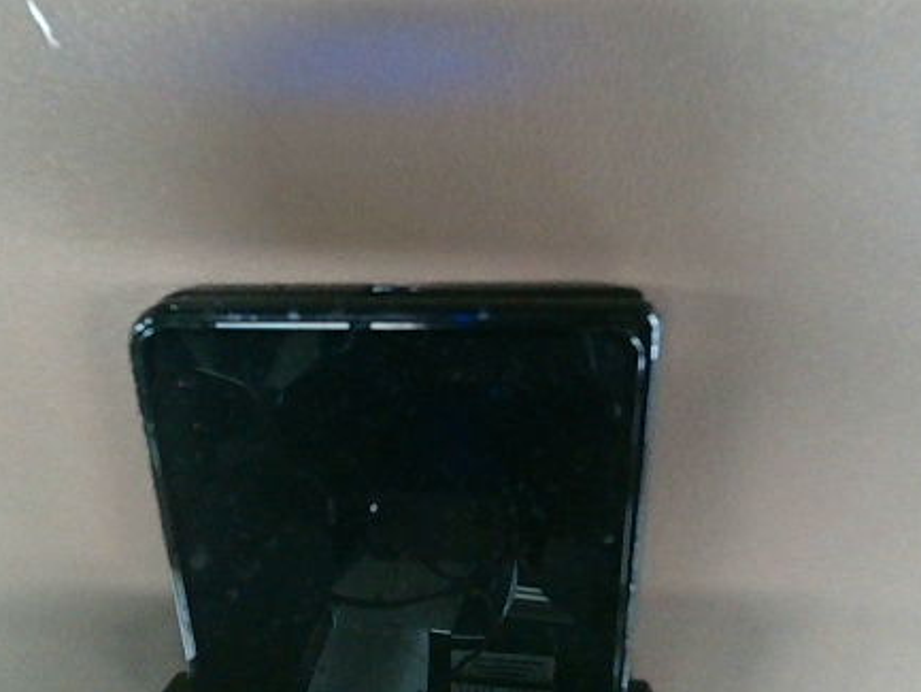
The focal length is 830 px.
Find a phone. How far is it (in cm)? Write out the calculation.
Location: (398, 469)
Opposite edges: (177, 600), (632, 600)
Apparent size = 632 − 177 = 455 px
Physical size ≈ 7.1 cm
Depth = focal length × physical size / apparent size = 830 × 7.1 / 455 = 13.0 cm
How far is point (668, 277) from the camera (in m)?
0.12
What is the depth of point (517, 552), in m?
0.12
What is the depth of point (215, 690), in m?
0.14
